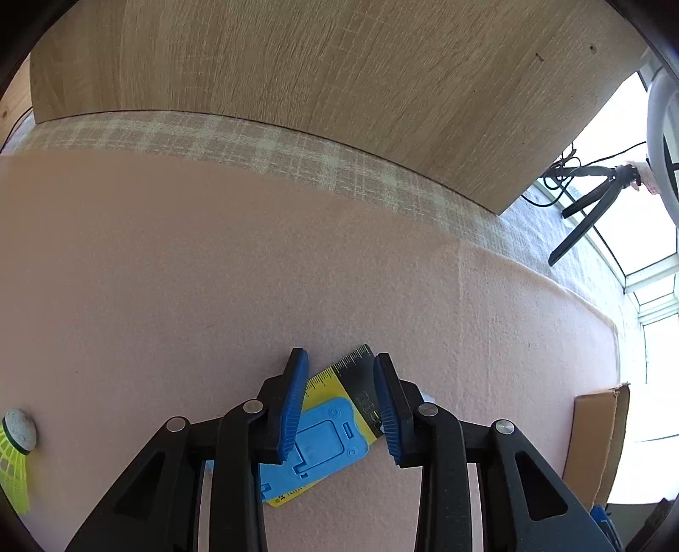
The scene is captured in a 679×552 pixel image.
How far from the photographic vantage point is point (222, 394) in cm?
10.8

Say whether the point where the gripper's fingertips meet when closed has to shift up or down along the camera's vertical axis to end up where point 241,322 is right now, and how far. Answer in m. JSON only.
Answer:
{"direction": "up", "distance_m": 0.019}

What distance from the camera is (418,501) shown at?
0.120m

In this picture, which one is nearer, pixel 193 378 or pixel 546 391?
pixel 193 378

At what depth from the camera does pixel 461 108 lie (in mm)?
141

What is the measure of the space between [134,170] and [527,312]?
34.3 centimetres

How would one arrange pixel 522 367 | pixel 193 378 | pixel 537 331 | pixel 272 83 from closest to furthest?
pixel 193 378
pixel 272 83
pixel 522 367
pixel 537 331

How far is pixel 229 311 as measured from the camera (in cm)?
12.2

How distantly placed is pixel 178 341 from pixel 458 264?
0.622 ft

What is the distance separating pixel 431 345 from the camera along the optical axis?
0.155 metres

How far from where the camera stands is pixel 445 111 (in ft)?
0.481

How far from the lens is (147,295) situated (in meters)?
0.108

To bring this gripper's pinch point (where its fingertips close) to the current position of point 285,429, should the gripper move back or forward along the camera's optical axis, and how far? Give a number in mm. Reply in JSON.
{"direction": "back", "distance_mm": 57}

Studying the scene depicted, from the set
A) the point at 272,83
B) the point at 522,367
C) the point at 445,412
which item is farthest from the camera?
the point at 522,367

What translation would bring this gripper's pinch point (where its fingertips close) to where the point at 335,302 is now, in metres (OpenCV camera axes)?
(-0.003, -0.028, 0.011)

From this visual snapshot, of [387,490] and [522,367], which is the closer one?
[387,490]

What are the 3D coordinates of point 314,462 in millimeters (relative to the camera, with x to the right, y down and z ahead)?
(-12, 80, 102)

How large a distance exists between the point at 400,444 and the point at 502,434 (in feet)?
0.108

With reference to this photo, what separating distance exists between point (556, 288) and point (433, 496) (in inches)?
12.55

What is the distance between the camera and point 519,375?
6.99 inches

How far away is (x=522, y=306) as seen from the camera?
0.662 ft

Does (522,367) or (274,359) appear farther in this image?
(522,367)

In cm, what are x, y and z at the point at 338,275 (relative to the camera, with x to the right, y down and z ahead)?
(-0.2, -0.8, 14.7)

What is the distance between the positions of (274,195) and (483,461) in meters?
0.166

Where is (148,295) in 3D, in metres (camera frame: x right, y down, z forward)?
(-0.099, 0.003, 0.108)

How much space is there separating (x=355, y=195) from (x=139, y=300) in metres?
0.149

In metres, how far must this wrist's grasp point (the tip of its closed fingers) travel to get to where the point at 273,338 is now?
0.036
